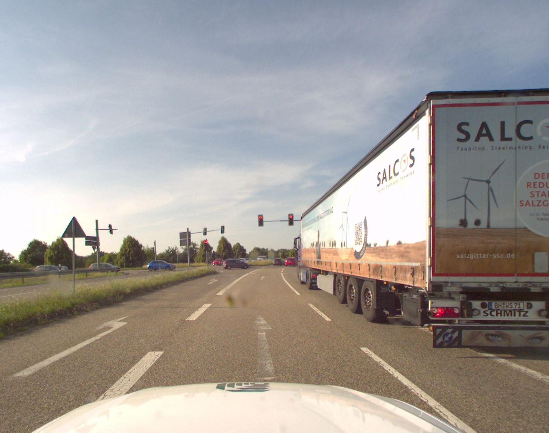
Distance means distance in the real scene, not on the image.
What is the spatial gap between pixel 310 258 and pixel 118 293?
8578 mm

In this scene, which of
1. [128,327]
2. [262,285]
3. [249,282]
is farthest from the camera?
[249,282]

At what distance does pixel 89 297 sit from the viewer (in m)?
9.99

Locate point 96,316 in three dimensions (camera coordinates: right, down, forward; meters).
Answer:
(-4.95, 2.70, 8.27)

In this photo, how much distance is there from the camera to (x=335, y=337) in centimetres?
611

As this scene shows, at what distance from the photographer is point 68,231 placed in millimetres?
10557

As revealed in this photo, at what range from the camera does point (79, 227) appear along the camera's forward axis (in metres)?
10.7

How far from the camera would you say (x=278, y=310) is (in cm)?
941

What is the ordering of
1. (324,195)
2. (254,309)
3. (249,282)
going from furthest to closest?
(249,282) > (324,195) > (254,309)

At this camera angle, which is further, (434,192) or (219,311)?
(219,311)

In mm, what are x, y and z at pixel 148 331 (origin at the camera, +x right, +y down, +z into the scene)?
(-2654, 2391, 6389)

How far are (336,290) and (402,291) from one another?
3.98 meters

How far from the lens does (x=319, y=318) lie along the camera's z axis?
8.25 m

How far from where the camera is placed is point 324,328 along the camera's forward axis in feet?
22.5

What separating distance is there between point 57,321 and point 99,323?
3.88 ft

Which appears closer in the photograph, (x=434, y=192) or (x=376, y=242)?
(x=434, y=192)

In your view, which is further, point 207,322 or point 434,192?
point 207,322

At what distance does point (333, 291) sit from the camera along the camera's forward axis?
444 inches

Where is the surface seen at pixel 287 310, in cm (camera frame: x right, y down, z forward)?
(38, 274, 942)

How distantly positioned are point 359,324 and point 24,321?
7.81 meters

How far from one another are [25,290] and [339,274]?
1633cm

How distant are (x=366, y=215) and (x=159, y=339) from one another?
17.8 feet

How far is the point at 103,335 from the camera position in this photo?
19.7 ft
